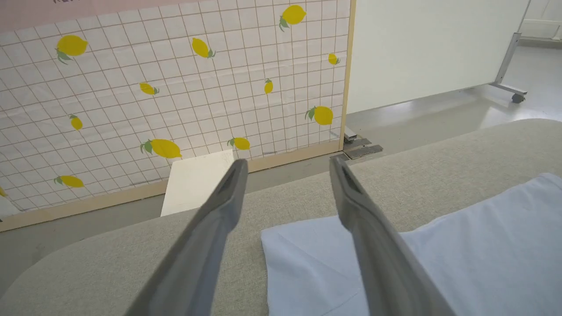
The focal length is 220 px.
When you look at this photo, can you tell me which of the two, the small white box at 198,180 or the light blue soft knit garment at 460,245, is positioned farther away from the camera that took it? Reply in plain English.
Of the pair the small white box at 198,180 and the light blue soft knit garment at 460,245, the one farther out is the small white box.
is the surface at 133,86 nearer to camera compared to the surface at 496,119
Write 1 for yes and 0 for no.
1
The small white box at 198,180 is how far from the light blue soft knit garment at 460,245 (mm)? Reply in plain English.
The segment joining the light blue soft knit garment at 460,245 and the small white box at 198,180 has a length of 668 mm.
